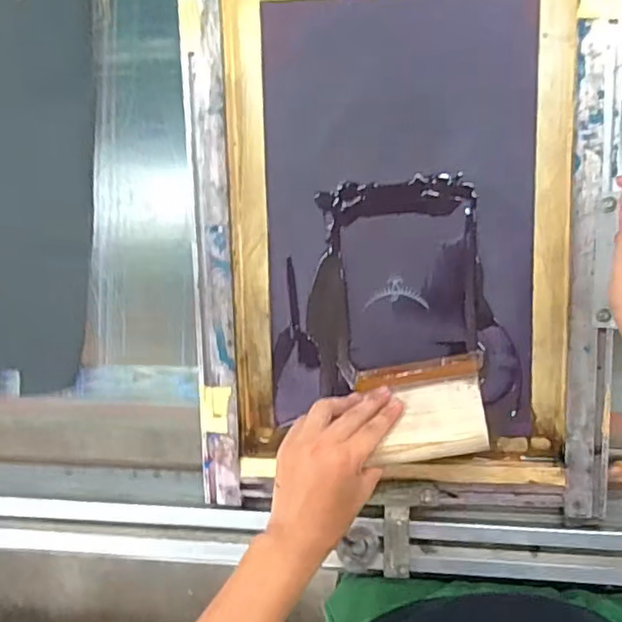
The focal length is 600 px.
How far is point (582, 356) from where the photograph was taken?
51.9 centimetres

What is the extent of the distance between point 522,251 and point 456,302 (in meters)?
0.078

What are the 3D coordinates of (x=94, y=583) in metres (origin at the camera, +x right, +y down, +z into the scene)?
(-0.557, 0.715, 1.587)

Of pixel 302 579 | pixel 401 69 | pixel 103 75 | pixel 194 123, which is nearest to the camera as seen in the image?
pixel 302 579

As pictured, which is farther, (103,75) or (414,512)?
(103,75)

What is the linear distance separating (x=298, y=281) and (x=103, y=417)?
27.1cm

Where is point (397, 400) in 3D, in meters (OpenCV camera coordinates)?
(0.080, 0.081, 0.527)

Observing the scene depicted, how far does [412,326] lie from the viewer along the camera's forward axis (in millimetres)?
584

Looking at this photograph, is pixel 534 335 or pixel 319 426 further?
pixel 534 335

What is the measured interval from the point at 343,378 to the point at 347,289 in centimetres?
8.9

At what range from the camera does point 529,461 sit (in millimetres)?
544

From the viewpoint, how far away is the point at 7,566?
1.603m

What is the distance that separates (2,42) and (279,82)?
1.154 ft

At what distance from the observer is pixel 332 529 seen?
455mm

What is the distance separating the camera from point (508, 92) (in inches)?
20.96

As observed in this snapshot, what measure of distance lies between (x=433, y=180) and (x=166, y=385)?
14.01 inches

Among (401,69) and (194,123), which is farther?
(194,123)

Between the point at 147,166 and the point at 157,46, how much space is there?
0.404 feet

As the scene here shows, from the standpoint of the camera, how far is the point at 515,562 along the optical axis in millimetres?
548

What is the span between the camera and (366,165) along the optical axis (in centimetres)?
58.5

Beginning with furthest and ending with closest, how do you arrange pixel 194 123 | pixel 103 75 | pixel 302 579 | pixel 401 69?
pixel 103 75 > pixel 194 123 > pixel 401 69 > pixel 302 579

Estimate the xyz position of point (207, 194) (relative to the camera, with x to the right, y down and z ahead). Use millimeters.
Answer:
(-94, -109, 608)

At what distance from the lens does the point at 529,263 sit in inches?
21.87
